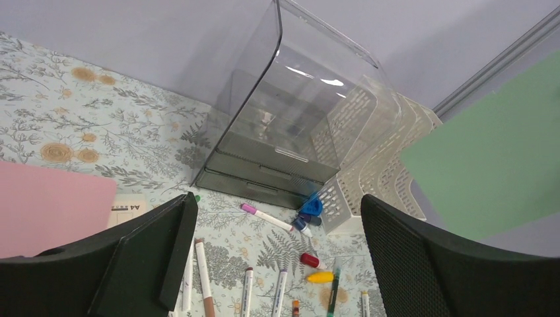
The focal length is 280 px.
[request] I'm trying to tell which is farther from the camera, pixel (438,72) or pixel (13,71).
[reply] Between pixel (438,72) and pixel (13,71), the object deeper in the scene is pixel (438,72).
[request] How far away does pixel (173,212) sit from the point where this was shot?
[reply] From where the picture was taken, pixel (173,212) is about 12 centimeters away.
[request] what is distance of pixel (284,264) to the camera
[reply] The depth of pixel (284,264) is 55 centimeters.
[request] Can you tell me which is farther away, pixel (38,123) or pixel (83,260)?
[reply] Measured from the camera, the farther of pixel (38,123) and pixel (83,260) is pixel (38,123).
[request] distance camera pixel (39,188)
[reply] From the look of it, pixel (39,188) is 38 centimeters from the camera.
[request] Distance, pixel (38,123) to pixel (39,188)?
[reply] Pixel (38,123) and pixel (39,188) sit about 13 centimeters from each other.
